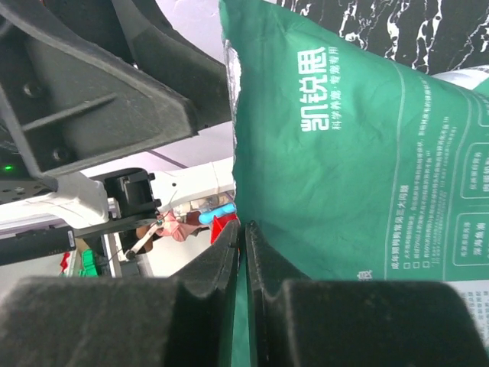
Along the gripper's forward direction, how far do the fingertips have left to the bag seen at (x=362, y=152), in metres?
0.015 m
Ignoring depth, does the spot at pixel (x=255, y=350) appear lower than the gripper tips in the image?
yes
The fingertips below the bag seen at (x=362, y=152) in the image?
yes
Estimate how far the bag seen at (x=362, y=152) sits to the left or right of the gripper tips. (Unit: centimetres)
5.3 cm right
